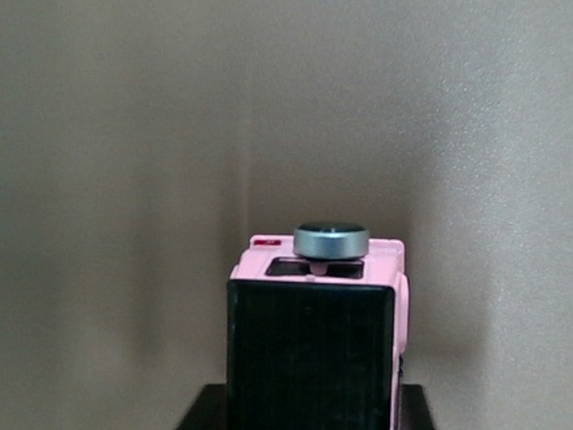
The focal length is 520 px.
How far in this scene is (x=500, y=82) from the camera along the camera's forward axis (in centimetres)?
14.9

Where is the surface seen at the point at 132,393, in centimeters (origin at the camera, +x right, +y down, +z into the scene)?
(-5.3, 6.3, 18.8)

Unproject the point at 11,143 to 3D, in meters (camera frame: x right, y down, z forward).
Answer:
(-0.091, -0.024, 0.183)

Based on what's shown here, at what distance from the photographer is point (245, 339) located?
0.433 ft

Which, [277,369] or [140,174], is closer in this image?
[277,369]

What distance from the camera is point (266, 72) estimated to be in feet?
0.53

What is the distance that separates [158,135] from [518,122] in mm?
114

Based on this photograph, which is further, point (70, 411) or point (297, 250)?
point (70, 411)

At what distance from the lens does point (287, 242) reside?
155 millimetres

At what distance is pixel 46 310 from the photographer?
0.19 metres

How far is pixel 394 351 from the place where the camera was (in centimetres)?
13.1

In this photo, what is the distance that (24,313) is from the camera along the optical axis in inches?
7.58

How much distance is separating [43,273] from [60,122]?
53mm

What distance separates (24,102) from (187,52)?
5.8cm

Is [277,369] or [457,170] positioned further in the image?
[457,170]

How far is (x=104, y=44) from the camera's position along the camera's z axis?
0.17 m

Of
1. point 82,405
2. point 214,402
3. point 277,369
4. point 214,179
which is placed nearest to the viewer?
point 277,369

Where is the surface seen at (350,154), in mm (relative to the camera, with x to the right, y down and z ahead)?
(20, -19, 161)

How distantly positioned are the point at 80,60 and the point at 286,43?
2.65 inches

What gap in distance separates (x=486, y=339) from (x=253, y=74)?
0.370 feet

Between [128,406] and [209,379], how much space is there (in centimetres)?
3.1

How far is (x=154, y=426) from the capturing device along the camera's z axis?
0.19 metres

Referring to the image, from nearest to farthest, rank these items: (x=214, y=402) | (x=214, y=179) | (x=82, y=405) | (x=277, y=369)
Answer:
(x=277, y=369)
(x=214, y=402)
(x=214, y=179)
(x=82, y=405)
